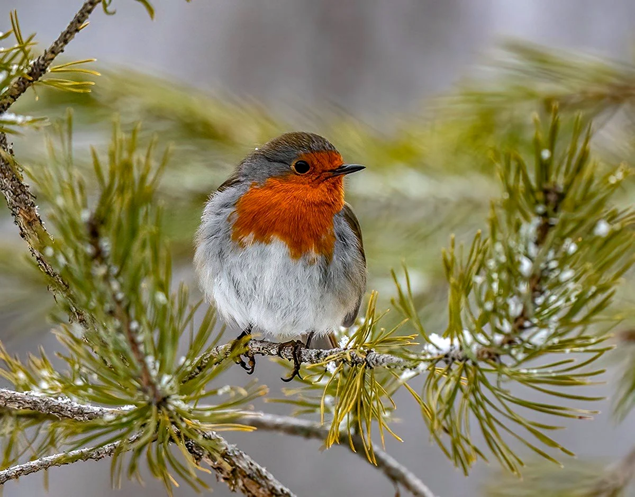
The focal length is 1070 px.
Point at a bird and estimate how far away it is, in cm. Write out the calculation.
Pixel: (283, 244)
Edge pixels: (283, 379), (288, 133)
Size in the image = √((288 - 283)² + (379 - 133)²) = 246 px
Real size ≈ 12.1 cm
Distance = focal length × real size / size in the image = 1070 × 12.1 / 246 = 52.6 cm
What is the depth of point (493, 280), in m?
0.341
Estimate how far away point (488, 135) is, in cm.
52.5
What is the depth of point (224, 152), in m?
0.544
